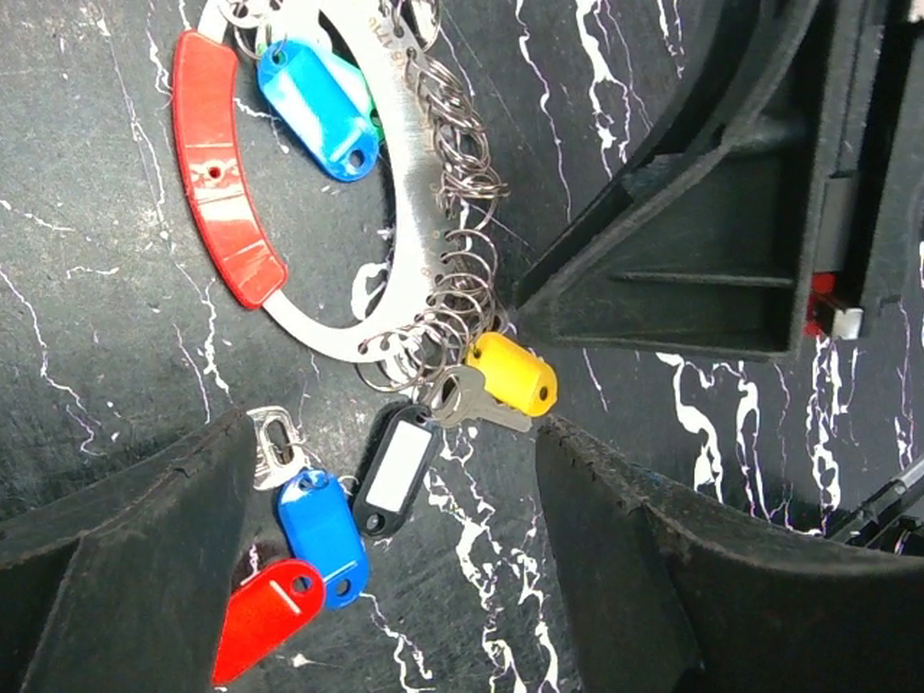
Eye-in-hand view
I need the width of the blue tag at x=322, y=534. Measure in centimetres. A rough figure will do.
2 cm.

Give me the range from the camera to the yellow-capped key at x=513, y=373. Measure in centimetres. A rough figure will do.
24 cm.

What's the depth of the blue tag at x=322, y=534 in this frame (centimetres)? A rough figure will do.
20 cm.

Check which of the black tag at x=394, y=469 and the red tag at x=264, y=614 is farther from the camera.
The black tag.

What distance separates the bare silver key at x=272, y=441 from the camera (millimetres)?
197 mm.

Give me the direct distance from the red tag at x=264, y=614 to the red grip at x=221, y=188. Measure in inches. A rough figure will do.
5 in.

